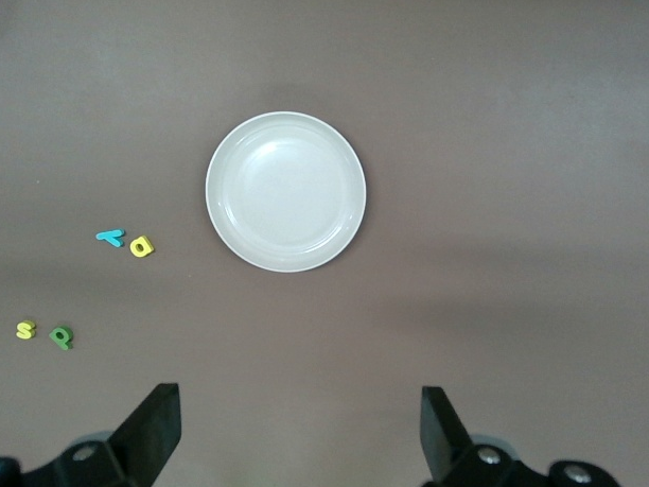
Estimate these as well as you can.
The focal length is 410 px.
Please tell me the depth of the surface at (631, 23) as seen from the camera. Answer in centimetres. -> Maybe 47.7 centimetres.
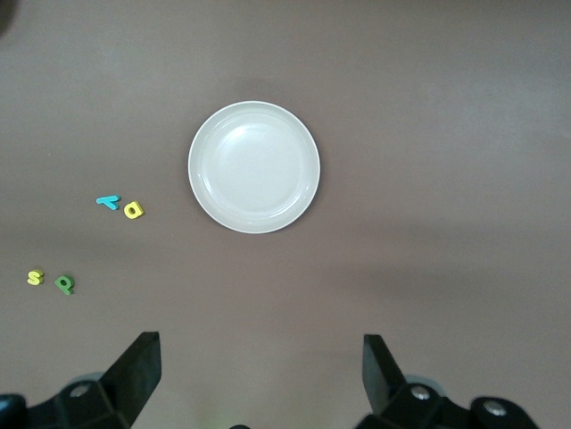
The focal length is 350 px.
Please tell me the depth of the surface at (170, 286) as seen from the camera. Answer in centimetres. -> Maybe 58.8 centimetres.
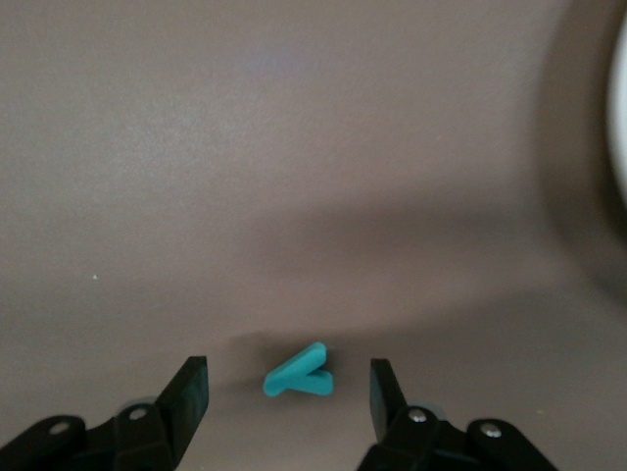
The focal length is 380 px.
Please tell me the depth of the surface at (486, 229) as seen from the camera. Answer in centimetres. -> Maybe 17.1 centimetres.
